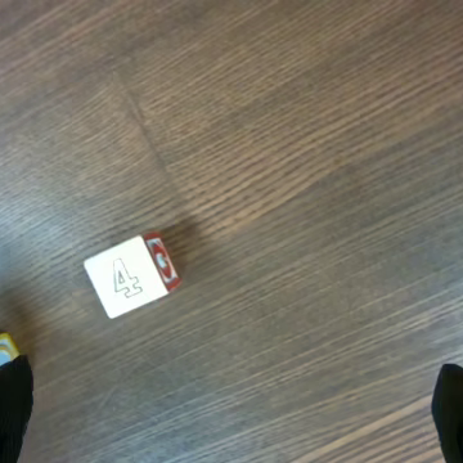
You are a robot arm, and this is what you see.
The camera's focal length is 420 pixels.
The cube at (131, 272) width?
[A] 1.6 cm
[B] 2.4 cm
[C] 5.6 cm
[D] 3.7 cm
[D]
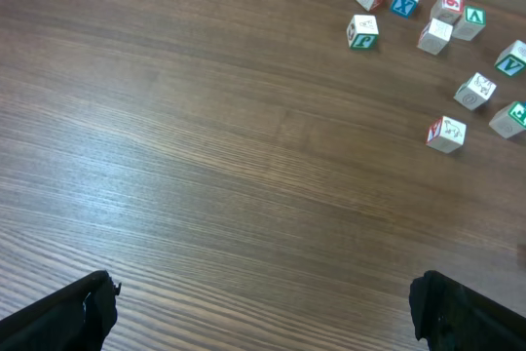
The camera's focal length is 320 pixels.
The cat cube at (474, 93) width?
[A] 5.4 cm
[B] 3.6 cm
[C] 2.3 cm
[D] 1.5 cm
[B]
